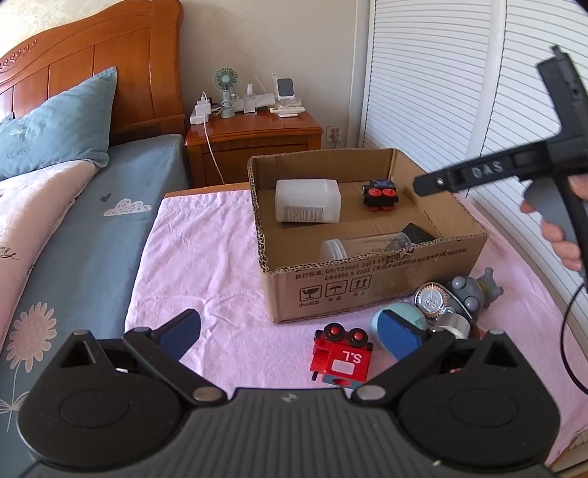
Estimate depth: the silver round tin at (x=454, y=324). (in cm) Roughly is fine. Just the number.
22
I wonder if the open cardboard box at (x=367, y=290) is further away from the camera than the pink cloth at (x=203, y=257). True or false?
false
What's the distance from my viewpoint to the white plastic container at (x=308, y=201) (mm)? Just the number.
346
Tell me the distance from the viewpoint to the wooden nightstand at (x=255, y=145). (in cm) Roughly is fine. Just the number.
91
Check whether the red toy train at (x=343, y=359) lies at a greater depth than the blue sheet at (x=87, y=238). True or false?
false
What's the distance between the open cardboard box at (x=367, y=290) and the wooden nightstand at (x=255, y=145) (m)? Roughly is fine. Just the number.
0.77
